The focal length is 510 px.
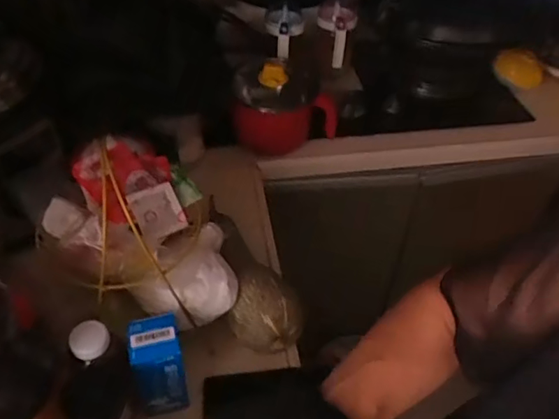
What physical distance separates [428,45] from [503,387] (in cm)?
84.6

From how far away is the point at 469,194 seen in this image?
3.874 feet

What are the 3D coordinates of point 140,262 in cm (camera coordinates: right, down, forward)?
(-15.8, 6.1, 58.4)

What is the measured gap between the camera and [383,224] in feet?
3.924

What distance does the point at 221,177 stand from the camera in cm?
98.8

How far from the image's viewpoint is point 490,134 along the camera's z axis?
108.3 cm

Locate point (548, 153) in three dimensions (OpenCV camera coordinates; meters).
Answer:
(0.572, -0.119, 1.087)

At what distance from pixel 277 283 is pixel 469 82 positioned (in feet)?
2.434

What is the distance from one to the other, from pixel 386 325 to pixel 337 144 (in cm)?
70.3

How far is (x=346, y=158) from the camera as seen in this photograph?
1031 millimetres

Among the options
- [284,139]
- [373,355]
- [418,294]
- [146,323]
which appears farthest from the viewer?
[284,139]

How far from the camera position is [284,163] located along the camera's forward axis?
1.014 meters

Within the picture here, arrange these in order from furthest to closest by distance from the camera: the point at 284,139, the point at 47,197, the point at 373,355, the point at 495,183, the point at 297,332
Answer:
the point at 495,183 → the point at 284,139 → the point at 47,197 → the point at 297,332 → the point at 373,355

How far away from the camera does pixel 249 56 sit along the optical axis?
1004mm

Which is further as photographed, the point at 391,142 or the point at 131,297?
the point at 391,142

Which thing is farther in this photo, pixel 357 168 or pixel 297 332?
pixel 357 168

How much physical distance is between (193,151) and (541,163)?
76.1cm

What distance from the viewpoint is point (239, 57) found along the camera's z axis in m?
1.001

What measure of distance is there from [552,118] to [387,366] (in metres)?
0.973

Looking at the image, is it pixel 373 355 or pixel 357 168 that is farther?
pixel 357 168

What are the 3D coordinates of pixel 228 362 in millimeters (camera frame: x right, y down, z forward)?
(-67, 200, 671)

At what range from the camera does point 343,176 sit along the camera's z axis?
3.468 feet

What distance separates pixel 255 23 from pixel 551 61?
839 mm
